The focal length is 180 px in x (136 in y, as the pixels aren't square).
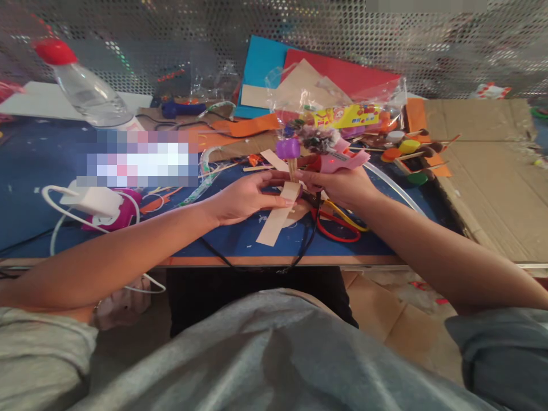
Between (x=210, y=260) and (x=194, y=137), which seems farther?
(x=194, y=137)

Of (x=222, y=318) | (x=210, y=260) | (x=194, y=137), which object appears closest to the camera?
(x=210, y=260)

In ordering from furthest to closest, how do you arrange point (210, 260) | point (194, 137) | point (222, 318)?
point (194, 137) → point (222, 318) → point (210, 260)

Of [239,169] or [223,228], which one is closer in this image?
[223,228]

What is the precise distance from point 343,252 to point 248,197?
0.654 feet

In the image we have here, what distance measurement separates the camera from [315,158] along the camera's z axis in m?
0.279

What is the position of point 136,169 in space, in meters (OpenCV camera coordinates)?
(-0.245, -0.086, 0.302)

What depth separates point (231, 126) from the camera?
0.402 metres

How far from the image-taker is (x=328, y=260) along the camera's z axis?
0.298 meters

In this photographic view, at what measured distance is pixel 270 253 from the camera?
288 mm

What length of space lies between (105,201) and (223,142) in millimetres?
272

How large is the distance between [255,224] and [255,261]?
0.079 metres

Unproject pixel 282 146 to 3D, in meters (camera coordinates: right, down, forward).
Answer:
(0.010, -0.100, 0.237)

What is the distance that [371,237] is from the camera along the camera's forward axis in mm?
320

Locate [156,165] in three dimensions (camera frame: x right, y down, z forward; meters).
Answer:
(-0.225, -0.100, 0.328)

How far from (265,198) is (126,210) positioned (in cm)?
23.4

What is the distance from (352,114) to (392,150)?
132 millimetres

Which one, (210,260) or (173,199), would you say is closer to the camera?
(210,260)

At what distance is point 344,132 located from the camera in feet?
1.425

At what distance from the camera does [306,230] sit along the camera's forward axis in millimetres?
319

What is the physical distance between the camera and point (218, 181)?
0.365m

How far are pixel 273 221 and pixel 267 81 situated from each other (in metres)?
0.378

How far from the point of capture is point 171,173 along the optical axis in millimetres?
344
